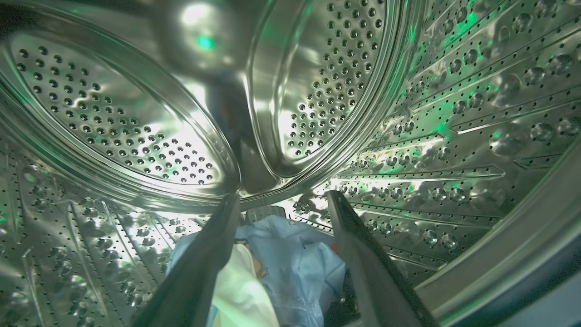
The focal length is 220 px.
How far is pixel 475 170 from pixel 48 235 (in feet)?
1.456

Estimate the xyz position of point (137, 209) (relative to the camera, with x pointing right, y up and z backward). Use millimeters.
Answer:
(-230, -79, -334)

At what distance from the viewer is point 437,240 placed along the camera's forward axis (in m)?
0.206

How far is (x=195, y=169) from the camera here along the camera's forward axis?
0.366 metres

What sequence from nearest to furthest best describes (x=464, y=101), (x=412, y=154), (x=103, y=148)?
(x=464, y=101) < (x=412, y=154) < (x=103, y=148)

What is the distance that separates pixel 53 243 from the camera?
0.231 m

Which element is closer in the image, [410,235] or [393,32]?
[410,235]

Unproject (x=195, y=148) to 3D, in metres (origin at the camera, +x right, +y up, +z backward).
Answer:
(-0.145, 0.015, -0.343)

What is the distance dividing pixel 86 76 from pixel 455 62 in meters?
0.428

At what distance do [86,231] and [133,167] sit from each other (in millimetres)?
110

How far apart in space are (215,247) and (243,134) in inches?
10.18

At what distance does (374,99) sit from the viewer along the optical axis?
1.104ft

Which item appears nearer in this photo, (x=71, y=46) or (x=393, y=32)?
(x=71, y=46)

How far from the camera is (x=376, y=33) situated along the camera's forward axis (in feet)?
0.986

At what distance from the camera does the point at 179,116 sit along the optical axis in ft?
1.001

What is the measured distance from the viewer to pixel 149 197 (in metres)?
0.354

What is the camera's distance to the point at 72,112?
28.8 cm

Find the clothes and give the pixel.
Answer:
[295, 263]
